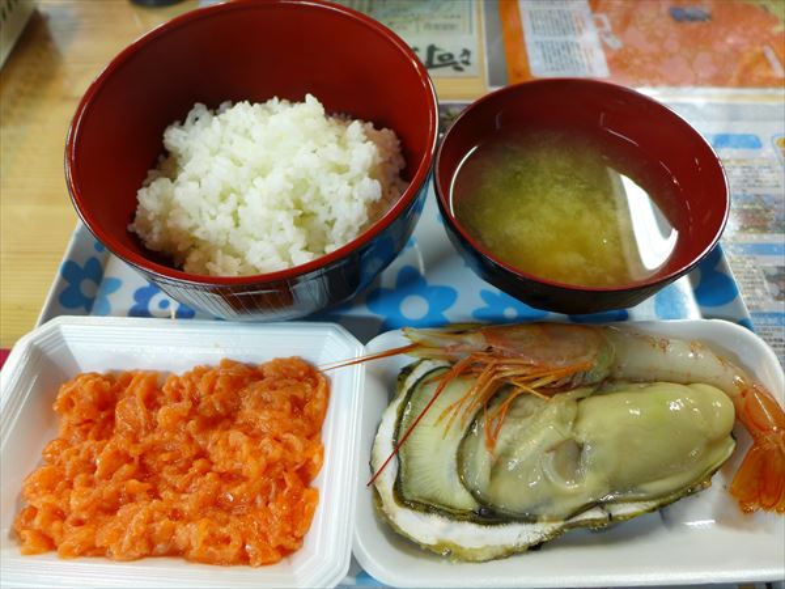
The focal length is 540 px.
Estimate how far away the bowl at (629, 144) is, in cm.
25.4
